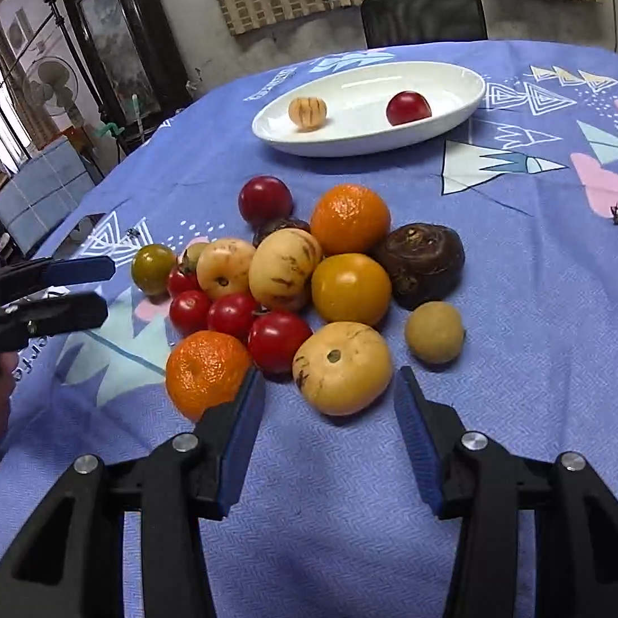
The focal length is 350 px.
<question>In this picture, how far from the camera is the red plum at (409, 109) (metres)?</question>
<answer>0.262 m</answer>
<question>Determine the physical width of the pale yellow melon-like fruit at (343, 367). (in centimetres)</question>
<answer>4.1 cm</answer>
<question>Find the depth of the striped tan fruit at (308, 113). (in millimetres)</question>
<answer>329 mm</answer>
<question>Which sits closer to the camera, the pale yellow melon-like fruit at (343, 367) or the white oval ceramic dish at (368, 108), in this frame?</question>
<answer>the pale yellow melon-like fruit</answer>
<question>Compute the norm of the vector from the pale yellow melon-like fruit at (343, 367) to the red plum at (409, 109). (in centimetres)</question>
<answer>23.3 cm</answer>
